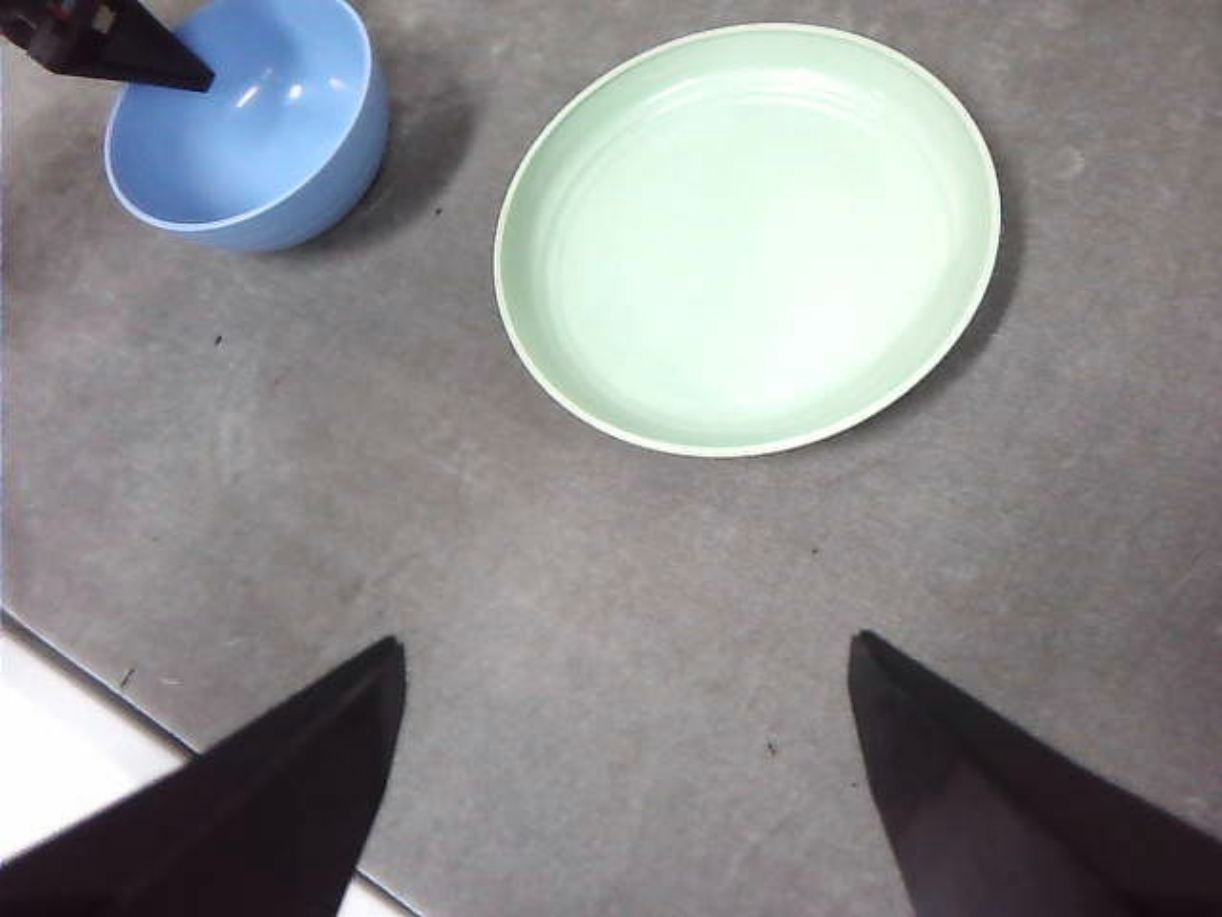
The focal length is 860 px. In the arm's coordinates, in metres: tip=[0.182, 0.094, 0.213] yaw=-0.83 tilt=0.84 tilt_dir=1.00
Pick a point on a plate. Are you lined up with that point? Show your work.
Plate: pixel (745, 230)
Where the gripper would land if lowered vertically: (776, 773)
Error right in the picture ≈ 0.002 m
Error up in the picture ≈ 0.217 m
Picture right, in the arm's axes = (cos(yaw), sin(yaw)) = (cos(-0.83), sin(-0.83)) = (0.675, -0.738)
Picture up, in the arm's axes = (-sin(yaw), cos(yaw)) = (0.738, 0.675)
Move = error right · picture right + error up · picture up = 0.002 · (0.675, -0.738) + 0.217 · (0.738, 0.675) = (0.161, 0.145) m
Goal = tip + move = (0.182, 0.094) + (0.161, 0.145) = (0.343, 0.239) m
Length of the move = √(0.161² + 0.145²) = 0.217 m
Lined up (within 0.02 m)? 0.217 ≥ 0.02, so no
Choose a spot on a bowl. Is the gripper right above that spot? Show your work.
Bowl: pixel (249, 134)
Where the gripper would land if lowered vertically: (776, 773)
Error right in the picture ≈ -0.250 m
Error up in the picture ≈ 0.314 m
Picture right, in the arm's axes = (cos(yaw), sin(yaw)) = (cos(-0.83), sin(-0.83)) = (0.675, -0.738)
Picture up, in the arm's axes = (-sin(yaw), cos(yaw)) = (0.738, 0.675)
Move = error right · picture right + error up · picture up = -0.250 · (0.675, -0.738) + 0.314 · (0.738, 0.675) = (0.063, 0.396) m
Goal = tip + move = (0.182, 0.094) + (0.063, 0.396) = (0.245, 0.490) m
Length of the move = √(0.063² + 0.396²) = 0.401 m
Lined up (within 0.02 m)? 0.401 ≥ 0.02, so no
